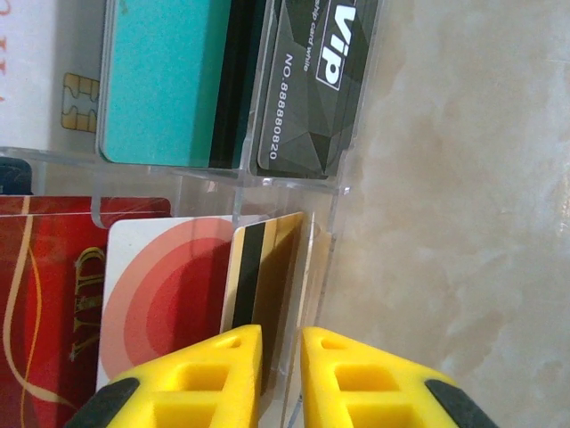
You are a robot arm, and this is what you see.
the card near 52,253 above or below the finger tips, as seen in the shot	above
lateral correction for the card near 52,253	left
